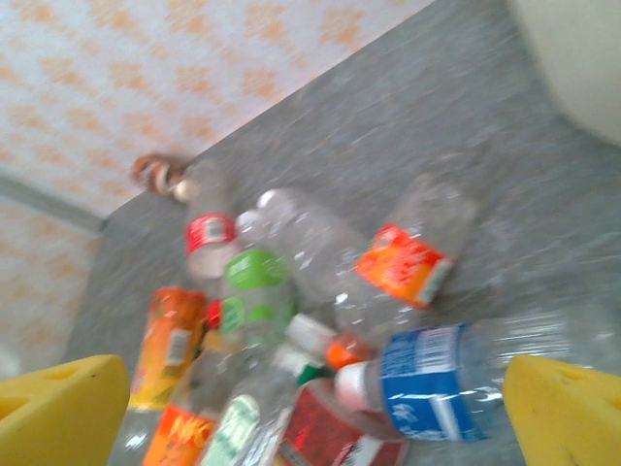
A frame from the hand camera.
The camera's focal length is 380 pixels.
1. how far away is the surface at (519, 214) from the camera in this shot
I'd estimate 10.7 inches.
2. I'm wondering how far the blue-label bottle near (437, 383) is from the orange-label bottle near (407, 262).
It comes to 3.2 inches.
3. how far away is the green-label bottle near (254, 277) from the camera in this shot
Its depth is about 13.6 inches.
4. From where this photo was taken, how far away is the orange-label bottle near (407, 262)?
Approximately 10.0 inches.
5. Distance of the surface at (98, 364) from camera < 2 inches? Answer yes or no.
no
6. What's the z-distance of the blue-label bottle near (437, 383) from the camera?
Estimated at 7.8 inches.
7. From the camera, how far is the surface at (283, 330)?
I'd say 12.7 inches.
